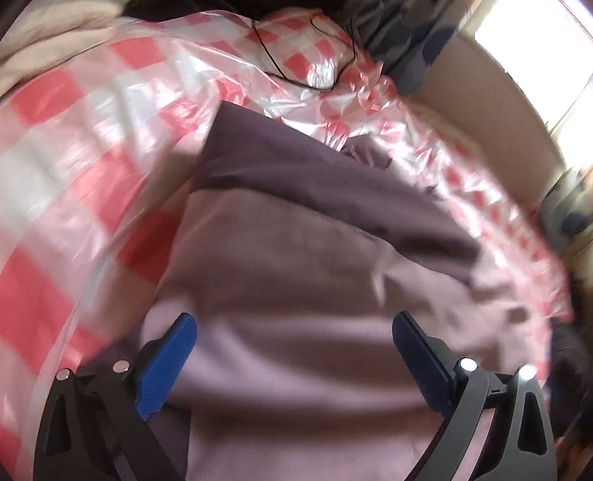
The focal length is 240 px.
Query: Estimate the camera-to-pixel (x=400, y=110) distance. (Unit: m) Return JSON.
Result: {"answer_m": 0.554}
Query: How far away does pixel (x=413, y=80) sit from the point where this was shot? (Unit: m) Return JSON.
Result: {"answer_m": 0.683}
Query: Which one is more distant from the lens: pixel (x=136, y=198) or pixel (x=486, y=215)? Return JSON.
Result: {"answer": "pixel (x=486, y=215)"}
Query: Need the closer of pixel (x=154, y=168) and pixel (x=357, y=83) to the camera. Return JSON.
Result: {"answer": "pixel (x=154, y=168)"}
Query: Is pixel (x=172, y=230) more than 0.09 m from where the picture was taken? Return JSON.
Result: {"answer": true}
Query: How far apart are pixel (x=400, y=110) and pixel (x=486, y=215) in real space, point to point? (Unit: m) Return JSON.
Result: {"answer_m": 0.378}
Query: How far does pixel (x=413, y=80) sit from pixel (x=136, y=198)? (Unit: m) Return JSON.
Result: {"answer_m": 0.951}
